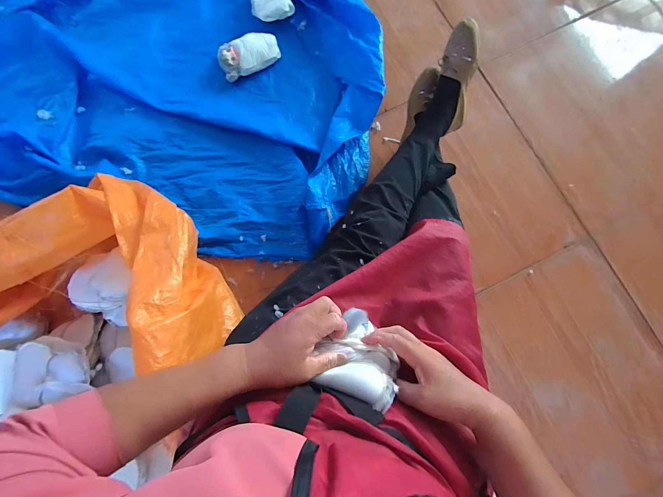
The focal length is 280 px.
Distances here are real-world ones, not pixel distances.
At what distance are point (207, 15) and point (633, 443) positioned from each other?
169.9 cm

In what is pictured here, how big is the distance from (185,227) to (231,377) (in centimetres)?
36.8

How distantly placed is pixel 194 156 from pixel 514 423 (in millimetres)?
961

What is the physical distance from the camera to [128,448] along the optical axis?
0.267m

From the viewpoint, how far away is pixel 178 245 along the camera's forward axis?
54.8cm

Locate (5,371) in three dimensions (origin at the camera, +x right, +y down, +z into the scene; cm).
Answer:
(-77.8, 29.4, 67.7)

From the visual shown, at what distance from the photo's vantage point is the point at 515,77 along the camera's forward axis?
0.853 metres

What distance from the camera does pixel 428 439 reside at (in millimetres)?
310

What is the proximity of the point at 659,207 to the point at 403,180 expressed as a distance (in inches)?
30.33

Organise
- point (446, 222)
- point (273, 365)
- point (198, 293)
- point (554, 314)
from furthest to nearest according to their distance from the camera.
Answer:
point (554, 314), point (198, 293), point (446, 222), point (273, 365)

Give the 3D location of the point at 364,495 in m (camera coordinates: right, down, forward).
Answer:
(0.022, 0.168, 0.193)

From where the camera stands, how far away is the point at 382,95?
76.1 cm

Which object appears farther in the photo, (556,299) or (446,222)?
(556,299)

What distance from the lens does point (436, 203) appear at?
58.9cm

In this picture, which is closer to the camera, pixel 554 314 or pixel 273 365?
pixel 273 365

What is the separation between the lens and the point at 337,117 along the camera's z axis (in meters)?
0.809

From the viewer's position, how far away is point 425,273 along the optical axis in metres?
0.479

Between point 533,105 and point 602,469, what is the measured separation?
0.984m

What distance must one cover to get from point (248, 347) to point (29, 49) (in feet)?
4.101

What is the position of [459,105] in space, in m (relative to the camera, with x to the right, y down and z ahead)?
(0.305, -0.342, 0.677)

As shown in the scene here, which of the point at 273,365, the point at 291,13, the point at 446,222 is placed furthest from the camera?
the point at 291,13

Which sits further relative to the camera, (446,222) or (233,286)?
(233,286)

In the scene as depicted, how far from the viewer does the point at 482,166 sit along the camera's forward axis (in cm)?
83.9
